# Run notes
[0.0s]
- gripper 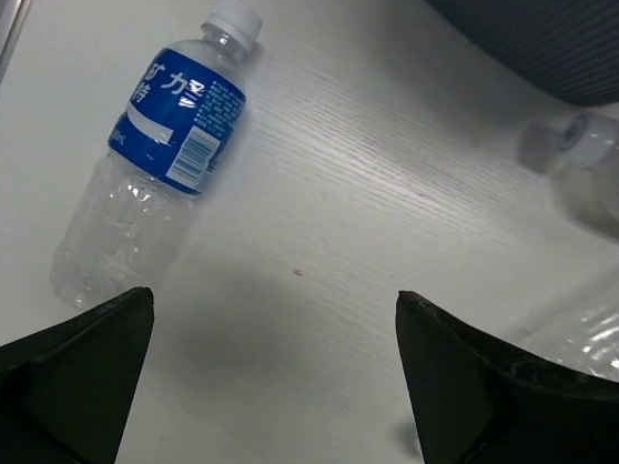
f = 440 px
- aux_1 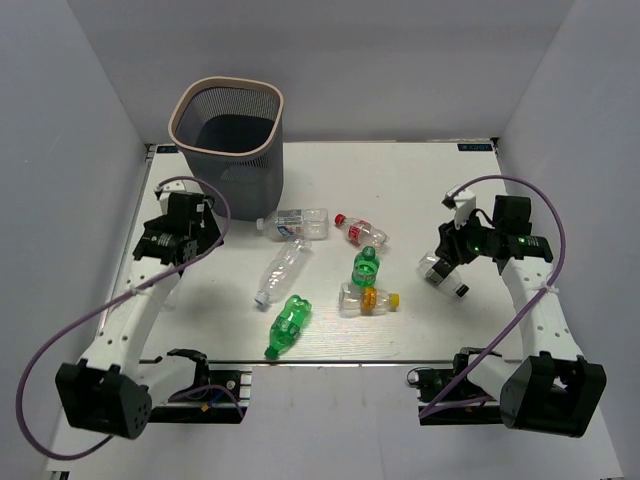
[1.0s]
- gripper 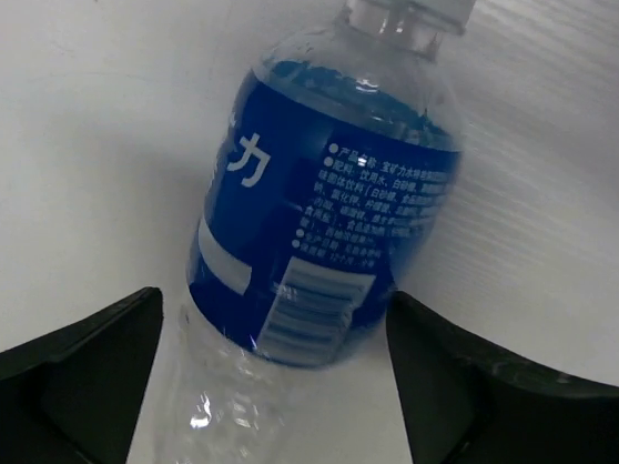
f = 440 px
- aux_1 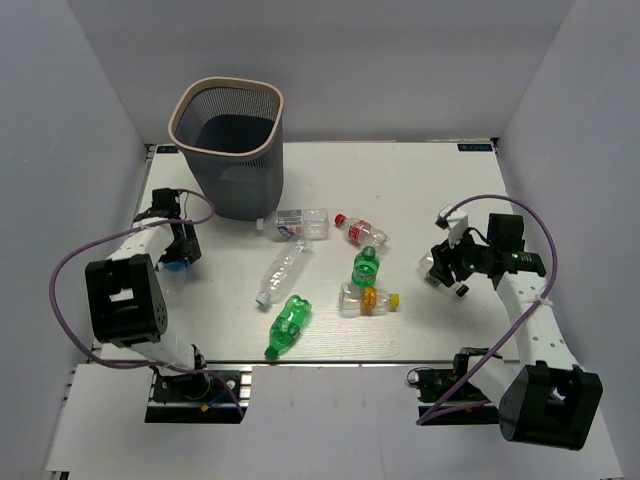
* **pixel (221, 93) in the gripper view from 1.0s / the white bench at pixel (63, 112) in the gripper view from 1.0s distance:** 7.0 cm
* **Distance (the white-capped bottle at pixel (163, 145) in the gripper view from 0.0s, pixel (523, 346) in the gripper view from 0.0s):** 28.0 cm
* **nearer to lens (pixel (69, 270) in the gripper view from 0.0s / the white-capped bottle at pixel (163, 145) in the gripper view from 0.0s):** the white-capped bottle at pixel (163, 145) in the gripper view from 0.0s
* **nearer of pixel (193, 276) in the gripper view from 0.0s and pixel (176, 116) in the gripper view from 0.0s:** pixel (176, 116) in the gripper view from 0.0s
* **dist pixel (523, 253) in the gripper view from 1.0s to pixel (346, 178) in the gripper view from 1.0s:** 9.2 cm
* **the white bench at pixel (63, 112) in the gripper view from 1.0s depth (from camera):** 17.2 cm
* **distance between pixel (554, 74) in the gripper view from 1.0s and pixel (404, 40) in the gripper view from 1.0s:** 4.5 cm
